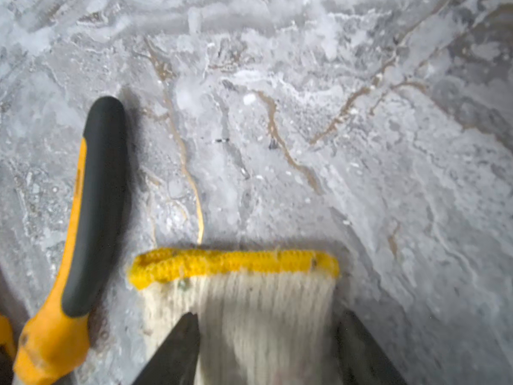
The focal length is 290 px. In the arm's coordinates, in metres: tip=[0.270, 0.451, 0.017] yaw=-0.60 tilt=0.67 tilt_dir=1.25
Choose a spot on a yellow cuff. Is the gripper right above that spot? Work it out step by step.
Yellow cuff: pixel (234, 261)
Spot straight below the gripper: (271, 330)
Offset right in the picture ≈ -0.012 m
Offset up in the picture ≈ 0.021 m
Picture right, in the arm's axes = (cos(yaw), sin(yaw)) = (cos(-0.60), sin(-0.60)) = (0.825, -0.565)
Picture up, in the arm's axes = (-sin(yaw), cos(yaw)) = (0.565, 0.825)
Move = offset right × picture right + offset up × picture up = -0.012 × (0.825, -0.565) + 0.021 × (0.565, 0.825) = (0.002, 0.024) m
Target = tip + move = (0.270, 0.451) + (0.002, 0.024) = (0.272, 0.475) m
Length of the move = √(0.002² + 0.024²) = 0.024 m
Lined up (within 0.02 m)? 0.024 ≥ 0.02, so no
